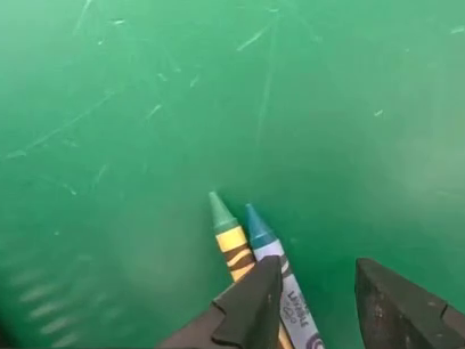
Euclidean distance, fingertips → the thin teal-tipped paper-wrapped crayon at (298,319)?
0.6 in
